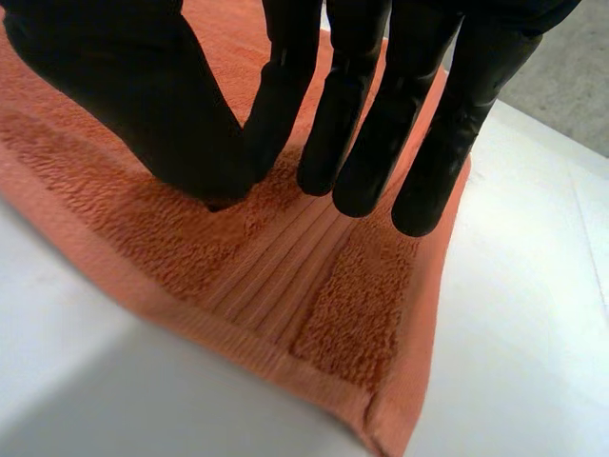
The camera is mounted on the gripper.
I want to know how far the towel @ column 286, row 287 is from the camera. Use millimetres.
It's 132 millimetres away.
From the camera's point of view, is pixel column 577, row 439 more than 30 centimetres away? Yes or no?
No.
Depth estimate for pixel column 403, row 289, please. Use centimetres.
Roughly 15.1 centimetres from the viewpoint.
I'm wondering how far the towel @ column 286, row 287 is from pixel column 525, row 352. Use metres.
Straight line: 0.106 metres.
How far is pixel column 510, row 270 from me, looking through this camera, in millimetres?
Looks like 197 millimetres.
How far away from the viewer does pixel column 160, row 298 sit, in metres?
That's 0.113 metres.
